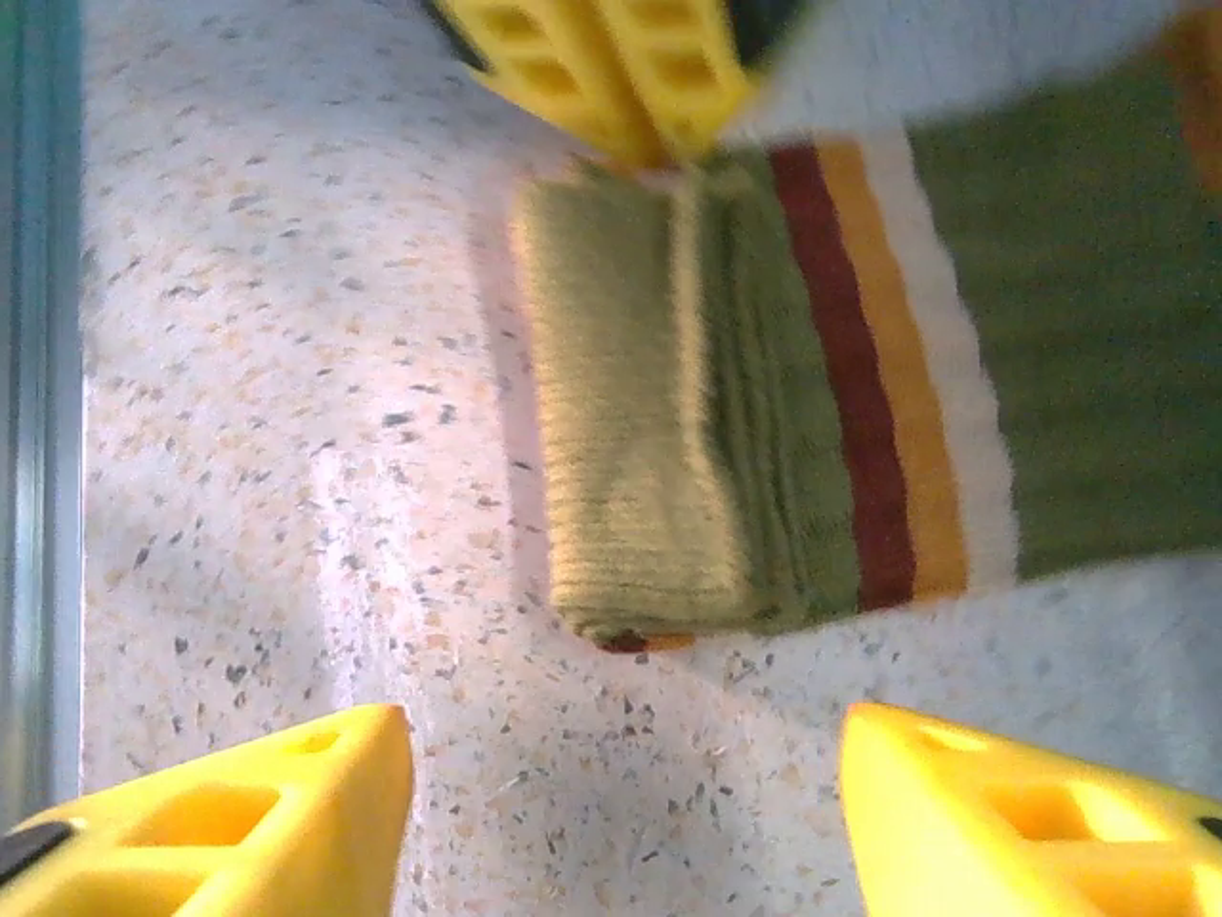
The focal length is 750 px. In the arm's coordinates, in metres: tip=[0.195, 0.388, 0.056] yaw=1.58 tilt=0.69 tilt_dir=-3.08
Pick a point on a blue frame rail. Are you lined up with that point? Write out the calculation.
Blue frame rail: at (29, 383)
Where the gripper would land if lowered straight down: (634, 710)
Offset right in the picture ≈ -0.129 m
Offset up in the picture ≈ 0.068 m
Picture right, in the arm's axes = (cos(yaw), sin(yaw)) = (cos(1.58), sin(1.58)) = (-0.009, 1.000)
Picture up, in the arm's axes = (-sin(yaw), cos(yaw)) = (-1.000, -0.009)
Move = offset right * picture right + offset up * picture up = -0.129 * (-0.009, 1.000) + 0.068 * (-1.000, -0.009) = (-0.067, -0.130) m
Goal = tip + move = (0.195, 0.388) + (-0.067, -0.130) = (0.128, 0.258) m
Length of the move = sqrt((-0.067)^2 + (-0.130)^2) = 0.146 m
Lined up (within 0.02 m)? 0.146 >= 0.02, so no
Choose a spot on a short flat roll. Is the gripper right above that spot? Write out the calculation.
Short flat roll: at (640, 449)
Where the gripper would land if lowered straight down: (634, 710)
Offset right in the picture ≈ 0.002 m
Offset up in the picture ≈ 0.044 m
Picture right, in the arm's axes = (cos(yaw), sin(yaw)) = (cos(1.58), sin(1.58)) = (-0.009, 1.000)
Picture up, in the arm's axes = (-sin(yaw), cos(yaw)) = (-1.000, -0.009)
Move = offset right * picture right + offset up * picture up = 0.002 * (-0.009, 1.000) + 0.044 * (-1.000, -0.009) = (-0.044, 0.002) m
Goal = tip + move = (0.195, 0.388) + (-0.044, 0.002) = (0.151, 0.390) m
Length of the move = sqrt((-0.044)^2 + 0.002^2) = 0.044 m
Lined up (within 0.02 m)? 0.044 >= 0.02, so no
